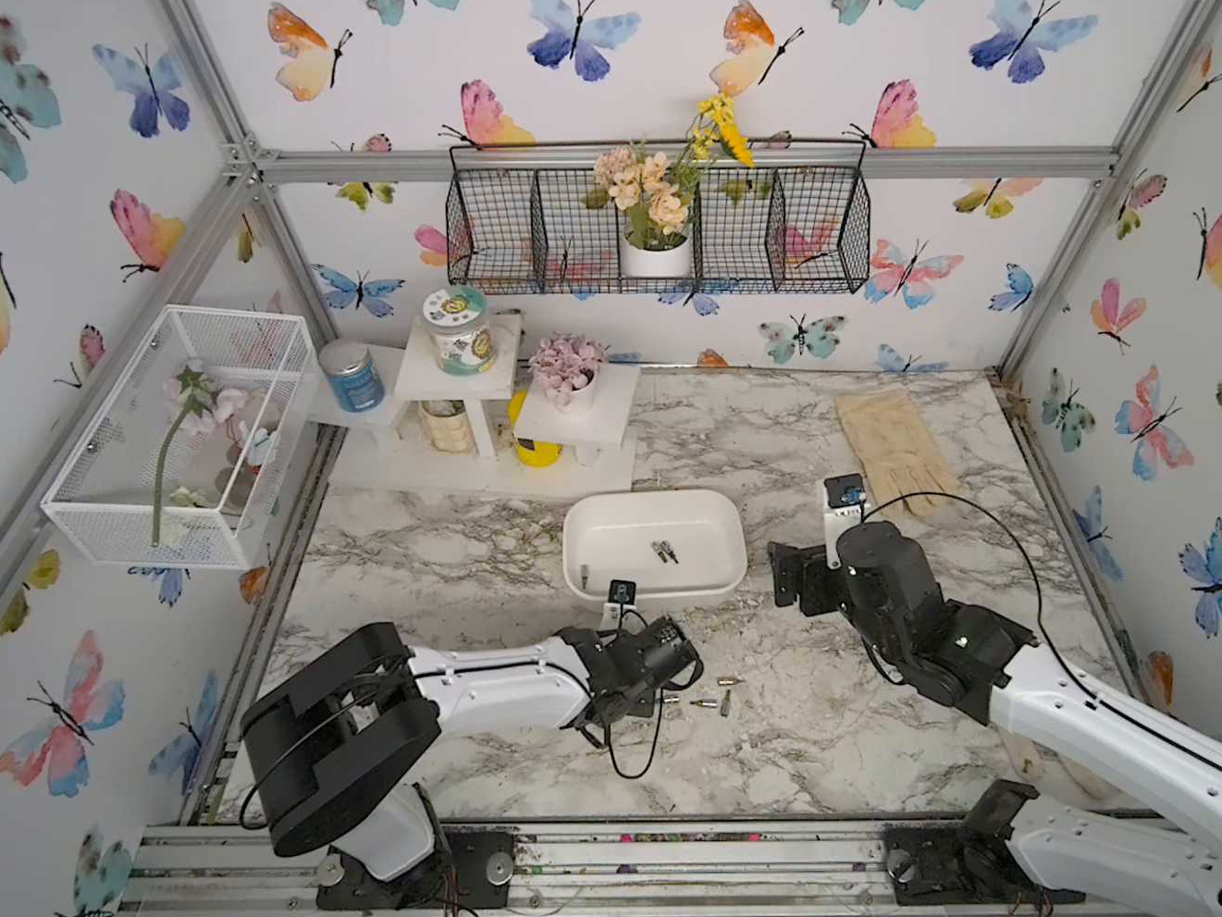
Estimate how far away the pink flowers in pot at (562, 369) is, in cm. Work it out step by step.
Real span ≈ 8.8 cm
Edge pixels: (530, 358), (595, 380)
Apparent span = sqrt((595 - 530)^2 + (380 - 358)^2) = 69 px
Focal length ≈ 700 px
Depth = focal length * real span / apparent span = 700 * 8.8 / 69 = 89.3 cm
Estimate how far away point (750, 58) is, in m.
0.879
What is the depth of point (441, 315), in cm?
85.5
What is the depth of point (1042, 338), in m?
1.182
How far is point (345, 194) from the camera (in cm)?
100.8
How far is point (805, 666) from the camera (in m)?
0.904
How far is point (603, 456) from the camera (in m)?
1.090
